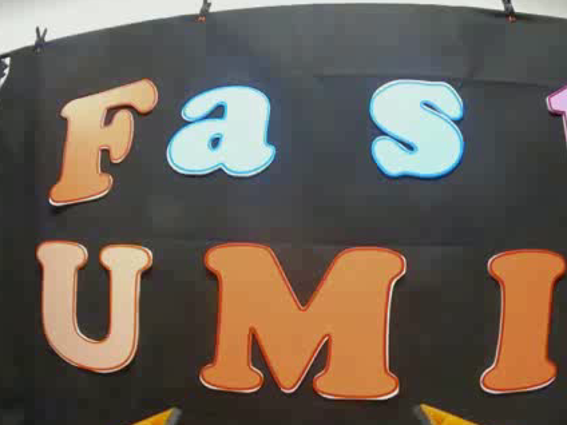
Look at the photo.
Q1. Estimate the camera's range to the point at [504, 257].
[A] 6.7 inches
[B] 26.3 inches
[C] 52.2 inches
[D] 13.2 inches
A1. B

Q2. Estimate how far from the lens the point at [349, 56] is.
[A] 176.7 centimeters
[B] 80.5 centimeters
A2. B

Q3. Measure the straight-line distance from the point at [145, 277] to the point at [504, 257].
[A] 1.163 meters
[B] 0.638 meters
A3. B

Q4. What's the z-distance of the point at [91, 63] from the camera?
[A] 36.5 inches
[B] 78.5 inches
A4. A

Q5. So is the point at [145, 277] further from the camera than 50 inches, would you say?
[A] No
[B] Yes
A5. A

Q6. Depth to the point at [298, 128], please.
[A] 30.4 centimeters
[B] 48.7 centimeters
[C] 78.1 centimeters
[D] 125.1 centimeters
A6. C

